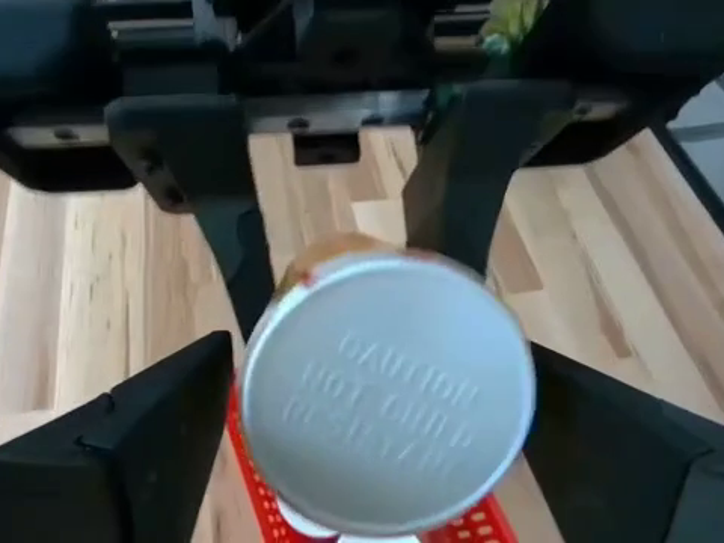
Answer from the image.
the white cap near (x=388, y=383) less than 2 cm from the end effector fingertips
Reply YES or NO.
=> NO
